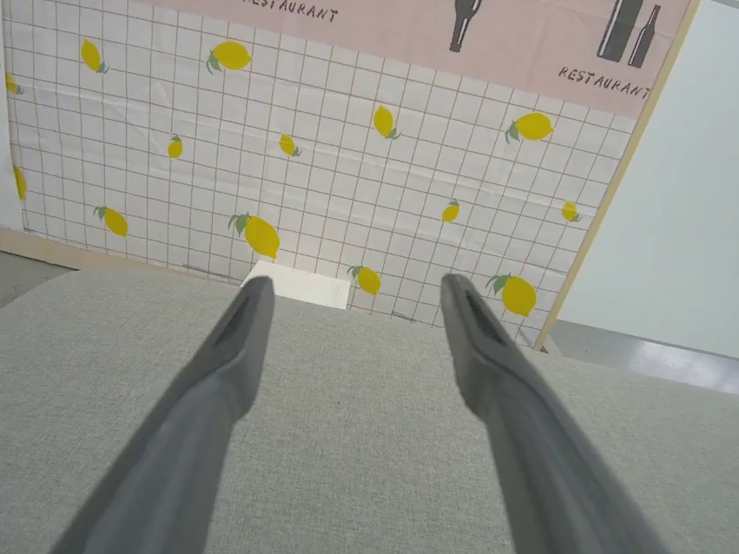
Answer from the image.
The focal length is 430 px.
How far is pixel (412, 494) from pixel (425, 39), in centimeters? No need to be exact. 73 centimeters
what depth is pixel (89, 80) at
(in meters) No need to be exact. 0.77 meters
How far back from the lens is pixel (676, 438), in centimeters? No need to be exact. 38 centimeters
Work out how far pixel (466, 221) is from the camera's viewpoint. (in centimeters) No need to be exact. 88 centimeters
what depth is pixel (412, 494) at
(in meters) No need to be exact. 0.26 meters
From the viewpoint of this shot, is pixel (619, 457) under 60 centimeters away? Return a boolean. true
